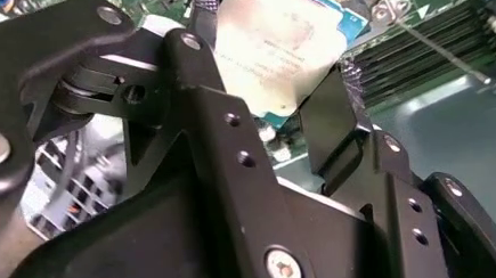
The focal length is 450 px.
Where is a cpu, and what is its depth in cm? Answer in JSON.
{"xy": [282, 40], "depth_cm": 14.4}
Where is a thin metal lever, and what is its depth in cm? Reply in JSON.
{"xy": [455, 59], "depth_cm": 26.4}
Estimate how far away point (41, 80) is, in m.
0.082
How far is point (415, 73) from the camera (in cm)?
27.5
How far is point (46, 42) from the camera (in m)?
0.086
